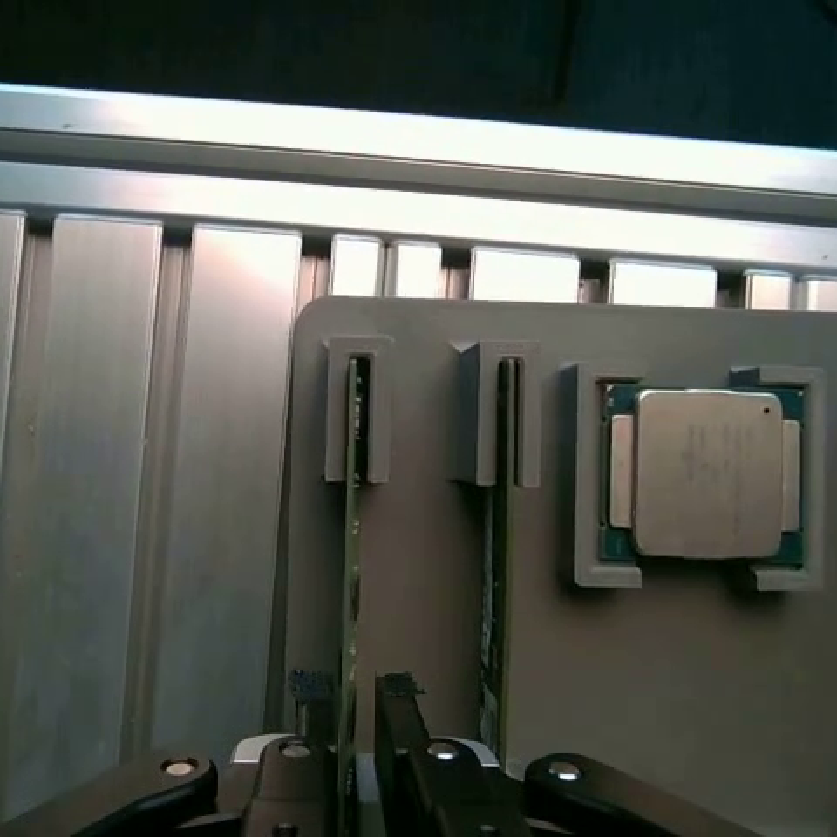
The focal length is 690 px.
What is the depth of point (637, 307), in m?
0.190
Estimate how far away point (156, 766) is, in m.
0.097
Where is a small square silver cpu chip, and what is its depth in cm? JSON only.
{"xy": [707, 443], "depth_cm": 17.3}
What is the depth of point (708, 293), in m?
0.196
